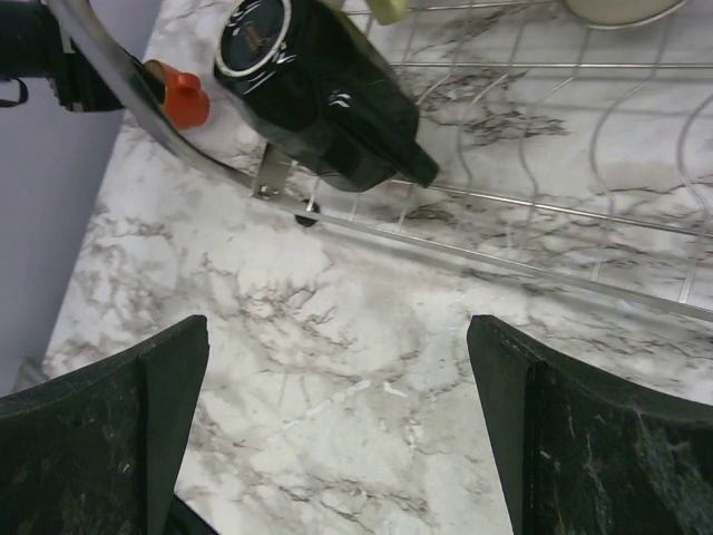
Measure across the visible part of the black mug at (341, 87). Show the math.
Actual span ≈ 7.5 cm
Endpoints: (278, 146), (378, 54)
Span in the image = √((378 − 278)² + (146 − 54)²) = 136 px
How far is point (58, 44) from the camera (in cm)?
34.7
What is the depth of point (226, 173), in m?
0.293
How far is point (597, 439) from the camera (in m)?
0.072
